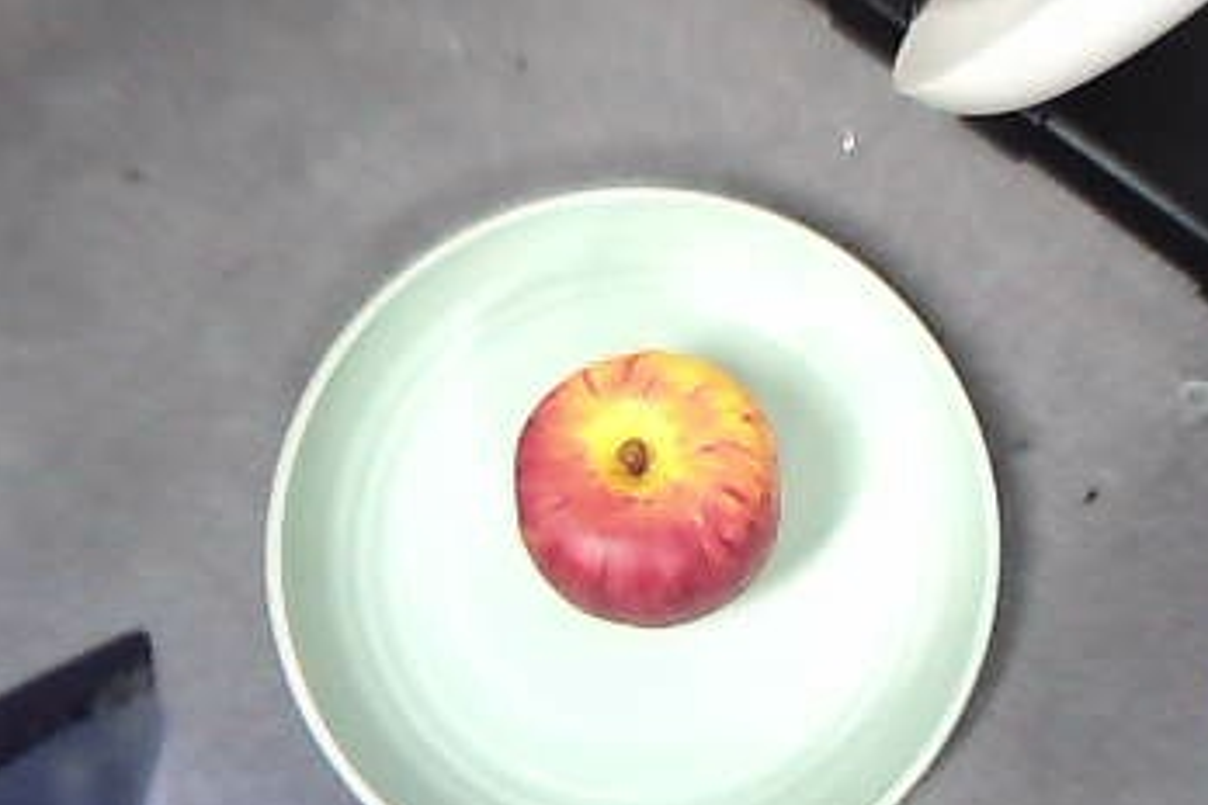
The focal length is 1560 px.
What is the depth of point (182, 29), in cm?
48.2
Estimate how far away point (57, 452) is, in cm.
45.1
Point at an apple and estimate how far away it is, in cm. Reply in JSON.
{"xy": [643, 452], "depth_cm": 38.6}
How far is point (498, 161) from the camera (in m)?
0.47
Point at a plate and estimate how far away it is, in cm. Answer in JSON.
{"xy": [591, 765], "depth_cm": 42.9}
